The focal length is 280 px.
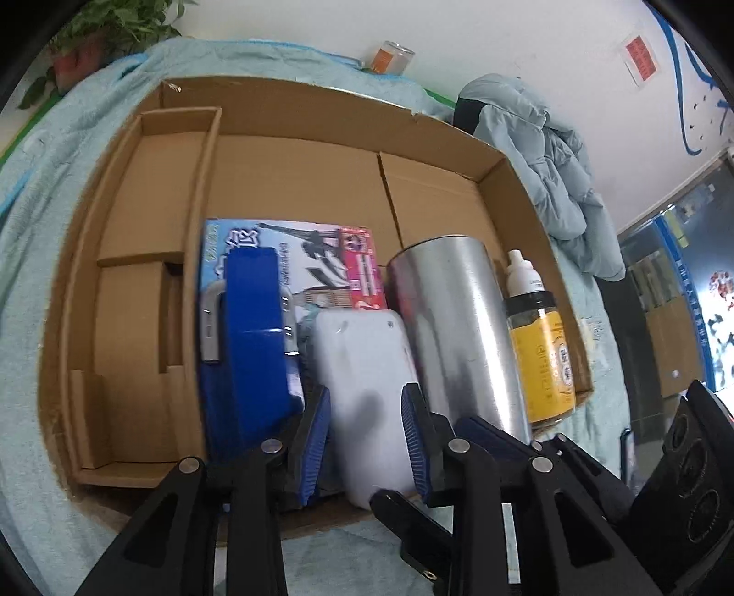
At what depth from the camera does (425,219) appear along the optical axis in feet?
0.988

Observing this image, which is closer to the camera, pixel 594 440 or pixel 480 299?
pixel 480 299

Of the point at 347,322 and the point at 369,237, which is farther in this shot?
the point at 369,237

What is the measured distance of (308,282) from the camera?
0.183 metres

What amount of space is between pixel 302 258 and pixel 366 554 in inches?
9.03

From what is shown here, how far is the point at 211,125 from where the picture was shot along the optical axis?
16.8cm

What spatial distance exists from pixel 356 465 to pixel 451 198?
1.090 feet

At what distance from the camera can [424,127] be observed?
28.4cm

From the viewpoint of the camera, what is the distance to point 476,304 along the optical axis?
0.569 ft

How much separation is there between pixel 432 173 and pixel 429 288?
0.808 feet

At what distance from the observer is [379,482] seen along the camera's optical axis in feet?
0.430

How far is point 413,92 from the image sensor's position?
0.489 metres

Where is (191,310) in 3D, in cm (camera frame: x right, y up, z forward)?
(-8.7, 0.4, 12.1)

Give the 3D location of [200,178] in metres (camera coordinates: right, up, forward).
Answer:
(-0.109, 0.092, 0.144)

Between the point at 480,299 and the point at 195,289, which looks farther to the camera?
the point at 480,299

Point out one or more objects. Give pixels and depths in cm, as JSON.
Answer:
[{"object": "blue stapler", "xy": [252, 330], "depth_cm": 10.9}, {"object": "silver metal cylinder", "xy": [458, 330], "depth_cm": 16.9}, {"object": "shallow cardboard box", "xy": [320, 179], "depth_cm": 26.6}, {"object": "printed booklet", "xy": [320, 248], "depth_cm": 19.5}, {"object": "yellow-labelled jar", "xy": [546, 358], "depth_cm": 19.3}, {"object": "small white bottle", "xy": [523, 271], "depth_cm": 29.1}]

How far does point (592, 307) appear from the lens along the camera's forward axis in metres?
0.476

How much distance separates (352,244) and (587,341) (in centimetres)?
47.8
